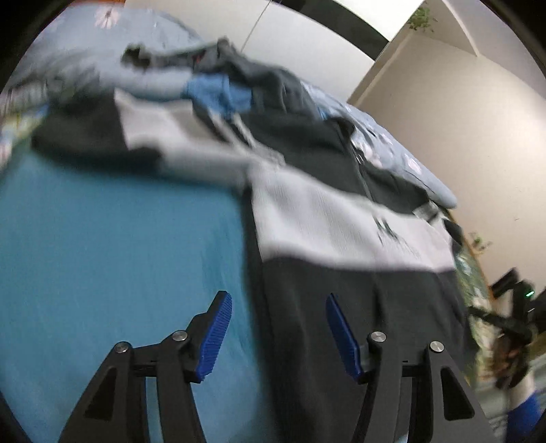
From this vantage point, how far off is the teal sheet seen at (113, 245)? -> Around 134 millimeters.
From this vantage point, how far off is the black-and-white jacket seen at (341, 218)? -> Around 240 millimeters.
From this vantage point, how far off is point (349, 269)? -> Around 207 millimeters.
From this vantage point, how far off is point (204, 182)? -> Around 217 millimeters.
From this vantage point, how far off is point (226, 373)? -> Around 121 millimeters.
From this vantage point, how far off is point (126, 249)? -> Around 138 millimeters.
